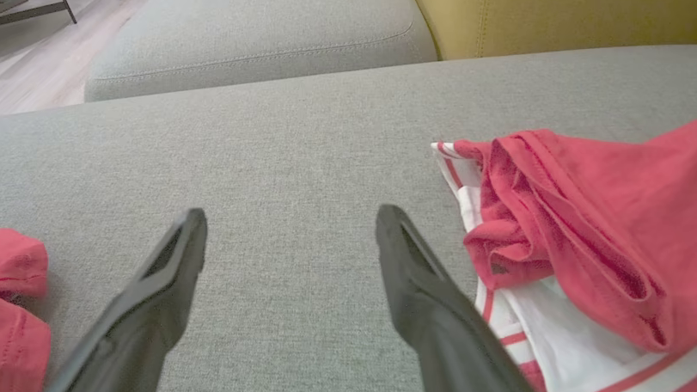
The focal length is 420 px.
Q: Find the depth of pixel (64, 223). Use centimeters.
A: The depth is 28 cm.
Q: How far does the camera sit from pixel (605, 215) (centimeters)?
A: Depth: 20 cm.
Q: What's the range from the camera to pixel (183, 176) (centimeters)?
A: Roughly 31 cm.
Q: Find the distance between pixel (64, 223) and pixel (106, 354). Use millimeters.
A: roughly 278 mm
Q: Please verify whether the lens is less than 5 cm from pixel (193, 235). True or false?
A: false
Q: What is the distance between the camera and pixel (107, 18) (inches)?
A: About 78 in.
